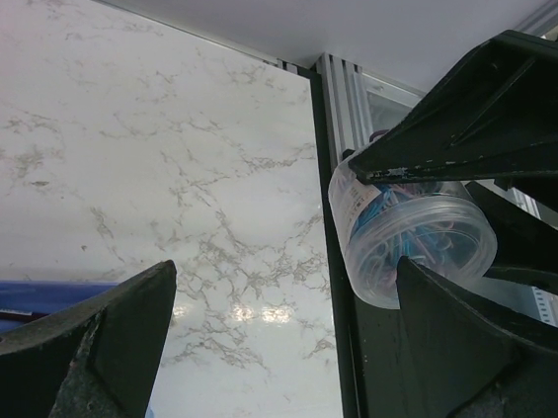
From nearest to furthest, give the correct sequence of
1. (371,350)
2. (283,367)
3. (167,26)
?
1. (283,367)
2. (371,350)
3. (167,26)

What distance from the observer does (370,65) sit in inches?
30.10

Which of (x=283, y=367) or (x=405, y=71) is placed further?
(x=405, y=71)

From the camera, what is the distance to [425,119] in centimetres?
16.4

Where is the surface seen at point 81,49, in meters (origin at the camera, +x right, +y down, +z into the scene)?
(-0.245, -0.197, 0.487)

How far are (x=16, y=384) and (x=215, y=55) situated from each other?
23.36 inches

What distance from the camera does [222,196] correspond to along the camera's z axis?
50.5cm

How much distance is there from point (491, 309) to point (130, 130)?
0.466 metres

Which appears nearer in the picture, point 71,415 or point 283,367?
point 71,415

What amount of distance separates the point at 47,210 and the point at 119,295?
351 mm

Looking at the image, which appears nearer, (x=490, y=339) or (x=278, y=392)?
(x=490, y=339)

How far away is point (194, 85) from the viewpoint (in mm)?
552

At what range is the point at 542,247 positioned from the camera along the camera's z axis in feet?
0.576

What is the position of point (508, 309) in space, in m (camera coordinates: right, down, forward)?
(0.054, 0.024, 0.089)

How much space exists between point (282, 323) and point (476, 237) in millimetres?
360

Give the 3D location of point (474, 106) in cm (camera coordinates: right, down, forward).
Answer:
(8.1, -4.3, 15.9)

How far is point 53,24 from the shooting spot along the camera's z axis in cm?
48.3

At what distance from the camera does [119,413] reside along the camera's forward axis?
100mm

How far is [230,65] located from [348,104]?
0.225 metres

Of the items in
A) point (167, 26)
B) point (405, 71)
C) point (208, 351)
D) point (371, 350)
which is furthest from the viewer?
point (405, 71)

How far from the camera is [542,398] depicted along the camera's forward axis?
0.061 m

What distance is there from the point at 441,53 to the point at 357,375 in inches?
24.09

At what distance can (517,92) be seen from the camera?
149 millimetres
